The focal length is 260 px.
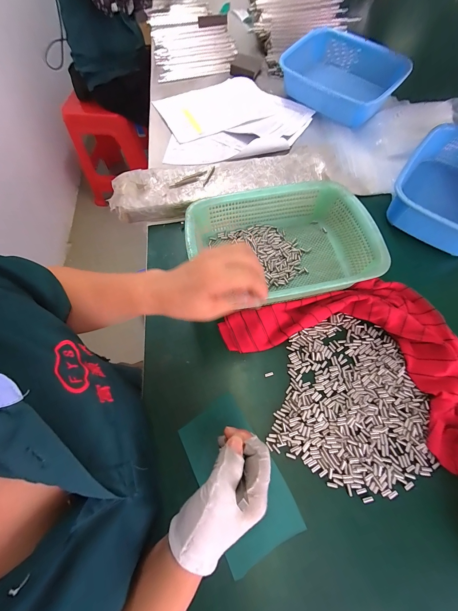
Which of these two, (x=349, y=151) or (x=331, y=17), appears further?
(x=331, y=17)

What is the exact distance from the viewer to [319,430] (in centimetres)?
35.3

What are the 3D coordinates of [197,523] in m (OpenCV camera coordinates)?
(-0.027, 0.189, 0.223)

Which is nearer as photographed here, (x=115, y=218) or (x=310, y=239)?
(x=310, y=239)

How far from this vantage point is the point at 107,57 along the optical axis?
98.5 cm

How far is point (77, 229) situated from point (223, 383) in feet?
5.43

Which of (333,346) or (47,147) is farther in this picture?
(47,147)

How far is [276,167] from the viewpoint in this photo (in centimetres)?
54.6

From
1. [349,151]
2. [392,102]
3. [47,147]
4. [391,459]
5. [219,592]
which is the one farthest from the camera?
[47,147]

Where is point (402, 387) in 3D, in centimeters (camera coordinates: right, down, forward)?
(25.4, 12.1, 37.5)

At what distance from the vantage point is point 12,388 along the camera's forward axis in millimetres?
151

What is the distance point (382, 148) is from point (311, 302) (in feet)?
1.53

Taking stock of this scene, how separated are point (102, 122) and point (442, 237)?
1359 mm

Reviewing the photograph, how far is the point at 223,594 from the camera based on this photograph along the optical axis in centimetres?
40.1

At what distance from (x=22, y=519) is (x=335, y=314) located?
427 millimetres

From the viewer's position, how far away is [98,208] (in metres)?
1.52

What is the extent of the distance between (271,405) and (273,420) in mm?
20

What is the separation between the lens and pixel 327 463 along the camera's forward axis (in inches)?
13.25

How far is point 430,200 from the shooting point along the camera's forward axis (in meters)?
0.55

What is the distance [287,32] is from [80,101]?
3.073 ft

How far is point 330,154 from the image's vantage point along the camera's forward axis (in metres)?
0.61

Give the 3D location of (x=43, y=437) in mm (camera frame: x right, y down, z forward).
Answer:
(-117, 83, 161)

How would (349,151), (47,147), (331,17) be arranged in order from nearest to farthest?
(349,151), (331,17), (47,147)
